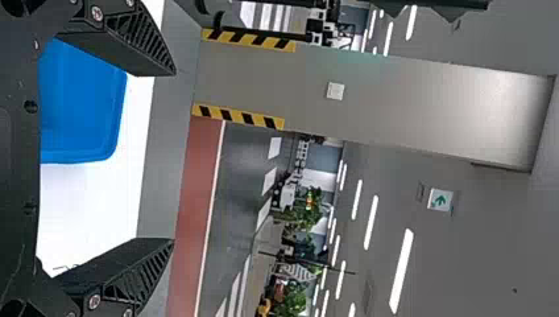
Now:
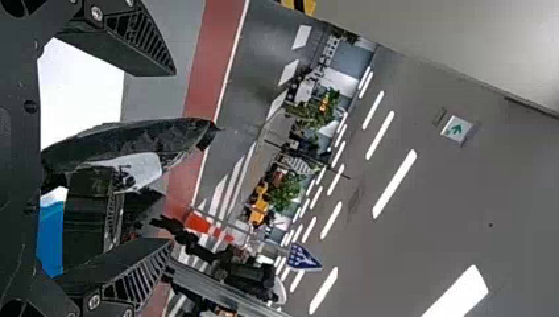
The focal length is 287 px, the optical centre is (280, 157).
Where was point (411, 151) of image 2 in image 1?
[407, 230]
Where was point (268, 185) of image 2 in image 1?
[270, 302]
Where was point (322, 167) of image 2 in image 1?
[322, 268]
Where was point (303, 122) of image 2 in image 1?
[293, 225]
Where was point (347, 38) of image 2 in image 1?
[315, 140]
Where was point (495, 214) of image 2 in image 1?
[513, 278]
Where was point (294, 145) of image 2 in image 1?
[289, 251]
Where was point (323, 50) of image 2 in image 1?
[296, 155]
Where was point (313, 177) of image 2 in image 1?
[316, 282]
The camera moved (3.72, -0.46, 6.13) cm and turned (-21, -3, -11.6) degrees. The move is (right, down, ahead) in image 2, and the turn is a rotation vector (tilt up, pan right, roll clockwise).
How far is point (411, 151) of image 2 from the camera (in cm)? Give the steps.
In image 1: (407, 230)
Lens distortion: small
Without the rotation = (407, 230) rotated by (21, 3, 11.6) degrees = (413, 149)
Disparity in x = 413 − 411 = 2 px, too small to triangulate
Estimated depth ≈ 419.5 cm
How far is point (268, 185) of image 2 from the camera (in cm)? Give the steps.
In image 1: (270, 302)
Lens distortion: small
Without the rotation = (270, 302) rotated by (21, 3, 11.6) degrees = (269, 184)
Disparity in x = 269 − 268 = 1 px, too small to triangulate
Estimated depth ≈ 881.0 cm
